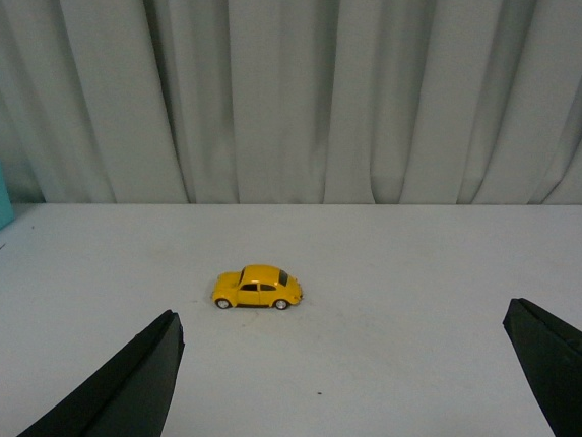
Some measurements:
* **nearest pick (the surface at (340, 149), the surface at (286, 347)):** The surface at (286, 347).
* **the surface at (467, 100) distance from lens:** 55.8 cm.
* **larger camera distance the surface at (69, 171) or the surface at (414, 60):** The surface at (69, 171).
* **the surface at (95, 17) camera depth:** 51.6 cm.
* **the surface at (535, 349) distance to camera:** 8.7 cm.
